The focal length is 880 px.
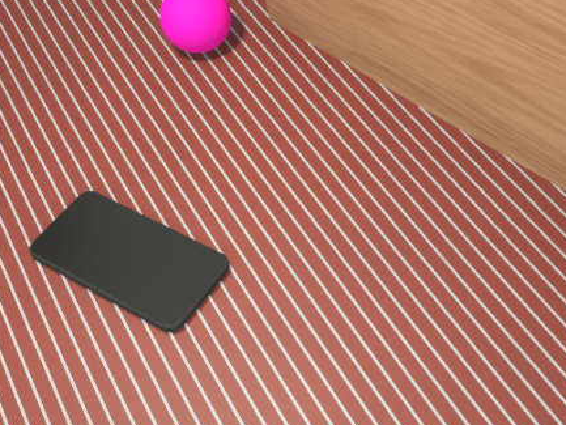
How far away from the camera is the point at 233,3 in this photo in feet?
2.67

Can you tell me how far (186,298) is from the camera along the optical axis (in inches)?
23.77

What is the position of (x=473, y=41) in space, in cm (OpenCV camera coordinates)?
(13.1, -11.8, 59.7)

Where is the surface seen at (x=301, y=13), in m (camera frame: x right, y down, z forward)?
(0.016, -0.168, 0.744)

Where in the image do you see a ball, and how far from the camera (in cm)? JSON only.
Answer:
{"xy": [195, 16], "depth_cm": 72.9}

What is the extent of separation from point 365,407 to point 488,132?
0.768 ft

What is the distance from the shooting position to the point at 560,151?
600 mm

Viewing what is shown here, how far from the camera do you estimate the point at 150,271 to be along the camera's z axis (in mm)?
623

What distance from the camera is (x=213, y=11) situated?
73.4 cm

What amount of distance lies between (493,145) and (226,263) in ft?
0.72

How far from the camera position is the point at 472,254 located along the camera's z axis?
601 mm

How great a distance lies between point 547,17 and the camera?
0.53 m

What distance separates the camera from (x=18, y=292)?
25.16 inches

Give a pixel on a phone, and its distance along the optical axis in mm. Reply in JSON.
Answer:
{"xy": [131, 259], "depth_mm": 632}
